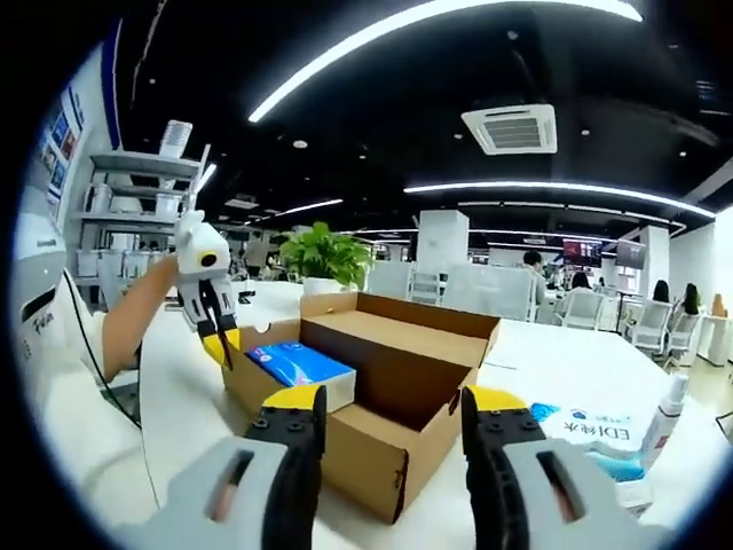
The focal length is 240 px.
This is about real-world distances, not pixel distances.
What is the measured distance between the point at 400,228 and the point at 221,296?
4973mm

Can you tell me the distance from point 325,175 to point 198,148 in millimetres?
2415

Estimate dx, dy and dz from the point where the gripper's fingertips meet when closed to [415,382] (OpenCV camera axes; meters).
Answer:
(0.023, 0.066, 0.138)

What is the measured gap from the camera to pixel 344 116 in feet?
7.660

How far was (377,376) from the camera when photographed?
0.297 meters

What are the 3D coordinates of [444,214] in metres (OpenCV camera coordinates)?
(1.352, -1.476, 5.274)

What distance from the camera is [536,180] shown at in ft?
9.972

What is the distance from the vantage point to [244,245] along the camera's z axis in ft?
16.365

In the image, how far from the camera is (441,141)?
266.4 centimetres

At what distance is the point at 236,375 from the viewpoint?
0.767ft

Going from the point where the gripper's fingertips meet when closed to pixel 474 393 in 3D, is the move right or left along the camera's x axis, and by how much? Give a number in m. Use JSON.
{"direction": "right", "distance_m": 0.027}

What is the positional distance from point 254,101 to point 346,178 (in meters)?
2.416

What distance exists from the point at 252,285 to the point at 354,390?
4.464 feet

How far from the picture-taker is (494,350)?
56.9 cm

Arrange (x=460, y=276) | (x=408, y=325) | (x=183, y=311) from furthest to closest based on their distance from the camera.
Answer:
(x=460, y=276)
(x=408, y=325)
(x=183, y=311)

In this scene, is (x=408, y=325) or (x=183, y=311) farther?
(x=408, y=325)

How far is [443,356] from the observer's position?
0.867 ft

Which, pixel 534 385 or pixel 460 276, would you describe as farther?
pixel 460 276

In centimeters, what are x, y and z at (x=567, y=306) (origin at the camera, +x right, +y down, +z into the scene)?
(199.7, 29.7, 209.6)

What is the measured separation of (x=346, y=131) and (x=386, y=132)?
1.699 ft

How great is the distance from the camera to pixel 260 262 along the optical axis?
5.003m

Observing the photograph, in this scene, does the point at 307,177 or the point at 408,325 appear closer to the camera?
the point at 408,325

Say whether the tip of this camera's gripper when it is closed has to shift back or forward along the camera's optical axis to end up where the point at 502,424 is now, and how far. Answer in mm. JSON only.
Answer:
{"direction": "back", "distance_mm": 60}

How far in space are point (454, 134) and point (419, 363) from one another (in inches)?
117.17

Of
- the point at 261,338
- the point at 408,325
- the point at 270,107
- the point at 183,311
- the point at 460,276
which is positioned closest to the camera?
the point at 183,311

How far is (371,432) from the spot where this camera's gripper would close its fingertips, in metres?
0.163

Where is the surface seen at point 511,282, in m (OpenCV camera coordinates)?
(0.618, 0.015, 1.078)
